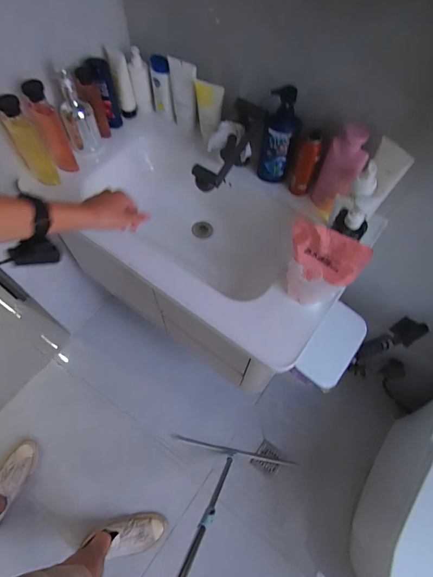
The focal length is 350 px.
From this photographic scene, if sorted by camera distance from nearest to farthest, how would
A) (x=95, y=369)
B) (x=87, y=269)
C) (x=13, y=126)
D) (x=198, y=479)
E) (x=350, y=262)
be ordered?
1. (x=350, y=262)
2. (x=13, y=126)
3. (x=87, y=269)
4. (x=198, y=479)
5. (x=95, y=369)

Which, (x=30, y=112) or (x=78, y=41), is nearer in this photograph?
(x=30, y=112)

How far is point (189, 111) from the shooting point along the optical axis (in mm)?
952

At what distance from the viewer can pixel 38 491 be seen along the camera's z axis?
1.391 m

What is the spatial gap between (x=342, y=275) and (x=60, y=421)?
140.4 cm

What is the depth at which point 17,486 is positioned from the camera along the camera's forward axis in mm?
1254

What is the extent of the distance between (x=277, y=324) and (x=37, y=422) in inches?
50.16

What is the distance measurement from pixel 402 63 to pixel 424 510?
1286 millimetres

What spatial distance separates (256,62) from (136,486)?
5.076 ft

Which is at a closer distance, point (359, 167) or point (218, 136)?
point (359, 167)

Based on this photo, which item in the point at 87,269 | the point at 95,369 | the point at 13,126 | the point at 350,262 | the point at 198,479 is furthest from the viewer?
the point at 95,369

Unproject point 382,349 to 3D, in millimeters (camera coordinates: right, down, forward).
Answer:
(612, 225, 1291)

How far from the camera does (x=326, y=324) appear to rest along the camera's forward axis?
1085mm

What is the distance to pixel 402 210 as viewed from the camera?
87.9cm

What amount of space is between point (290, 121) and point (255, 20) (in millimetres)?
262

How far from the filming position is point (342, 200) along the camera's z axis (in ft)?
2.349

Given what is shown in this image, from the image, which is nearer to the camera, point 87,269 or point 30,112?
point 30,112

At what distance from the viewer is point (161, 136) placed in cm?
100.3

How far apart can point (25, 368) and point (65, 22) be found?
4.272 ft

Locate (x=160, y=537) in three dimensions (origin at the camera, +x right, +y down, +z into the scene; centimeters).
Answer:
(-20.5, 90.7, 127.5)

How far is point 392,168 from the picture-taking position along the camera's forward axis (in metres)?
0.722

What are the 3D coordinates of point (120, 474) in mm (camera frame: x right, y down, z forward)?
(-396, 768, 1445)

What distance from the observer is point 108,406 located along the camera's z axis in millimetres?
1594
